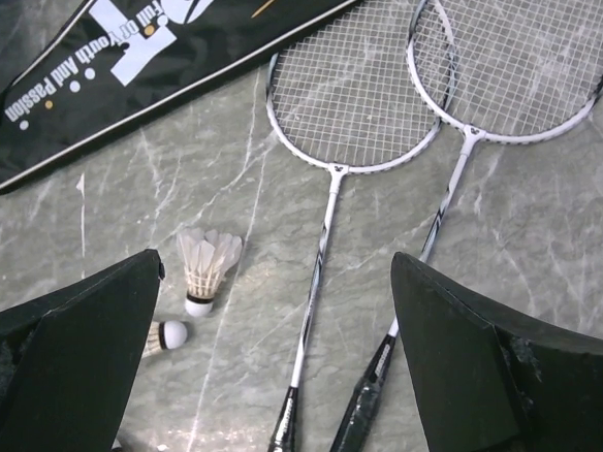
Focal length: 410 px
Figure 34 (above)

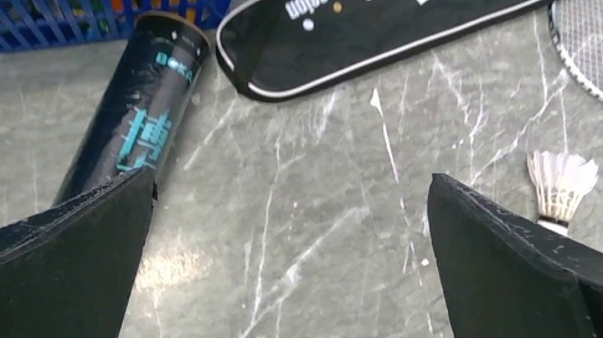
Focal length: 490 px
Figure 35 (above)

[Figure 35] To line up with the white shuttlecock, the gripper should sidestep right.
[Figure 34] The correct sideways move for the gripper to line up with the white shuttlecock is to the left.
